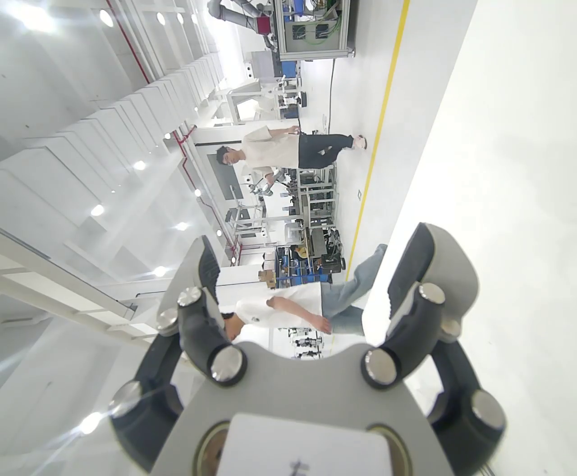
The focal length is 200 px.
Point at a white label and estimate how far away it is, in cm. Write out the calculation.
Position in the image: (261, 445)
Opposite edges: (225, 444), (387, 444)
Size in the image = 387 - 225 = 162 px
Real size ≈ 3.6 cm
Distance from the camera = focal length · real size / size in the image = 200 · 3.6 / 162 = 4.4 cm
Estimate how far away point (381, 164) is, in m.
2.046
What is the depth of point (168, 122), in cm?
414.1
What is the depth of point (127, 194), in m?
3.783
